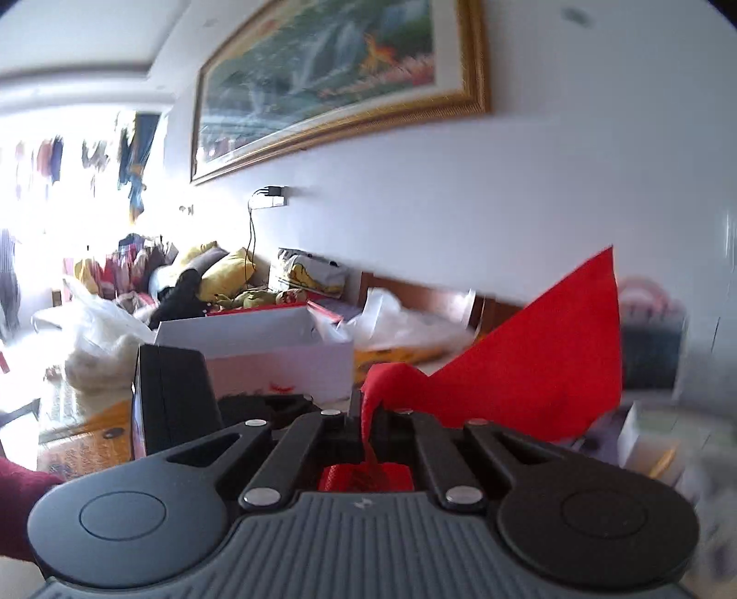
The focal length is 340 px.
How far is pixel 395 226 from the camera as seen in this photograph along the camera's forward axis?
1.05m

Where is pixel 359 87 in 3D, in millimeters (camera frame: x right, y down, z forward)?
(-17, -792, 1012)

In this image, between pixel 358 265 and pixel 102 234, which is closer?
pixel 358 265

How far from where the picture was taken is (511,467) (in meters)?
0.07

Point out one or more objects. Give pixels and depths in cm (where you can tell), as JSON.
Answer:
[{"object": "red shopping bag", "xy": [530, 378]}, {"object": "gilt-framed painting", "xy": [332, 79], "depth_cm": 109.1}, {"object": "white wall", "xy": [507, 194], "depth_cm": 77.4}]

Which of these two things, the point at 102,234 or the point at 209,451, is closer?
the point at 209,451

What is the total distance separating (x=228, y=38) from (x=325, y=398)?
244.0 cm

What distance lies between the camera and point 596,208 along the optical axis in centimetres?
62.1

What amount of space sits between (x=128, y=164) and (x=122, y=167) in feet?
0.26

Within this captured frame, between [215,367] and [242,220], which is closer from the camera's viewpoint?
[215,367]

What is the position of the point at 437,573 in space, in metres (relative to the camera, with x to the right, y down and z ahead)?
(0.011, 0.037, 0.038)

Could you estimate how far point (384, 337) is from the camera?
70.9 centimetres

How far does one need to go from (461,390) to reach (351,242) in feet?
3.59

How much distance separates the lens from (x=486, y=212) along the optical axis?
827mm

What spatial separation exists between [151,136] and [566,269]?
12.981ft

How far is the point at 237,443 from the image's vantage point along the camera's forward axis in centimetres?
7.7

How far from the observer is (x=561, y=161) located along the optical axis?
65.2cm

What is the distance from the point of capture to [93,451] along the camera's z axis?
0.962 feet
